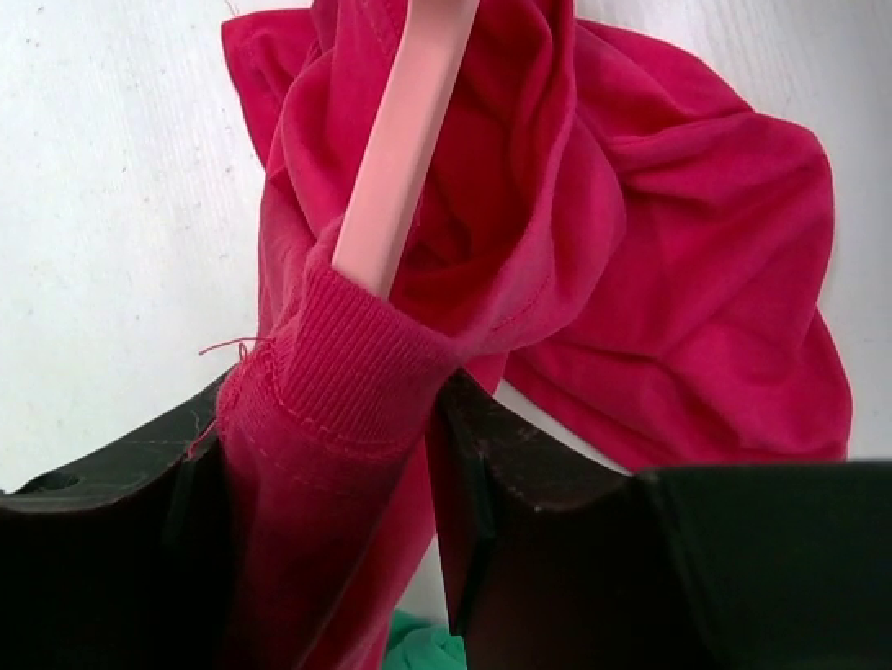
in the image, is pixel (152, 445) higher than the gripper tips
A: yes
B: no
B

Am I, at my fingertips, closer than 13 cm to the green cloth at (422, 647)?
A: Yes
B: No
B

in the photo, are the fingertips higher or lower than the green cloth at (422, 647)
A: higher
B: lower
A

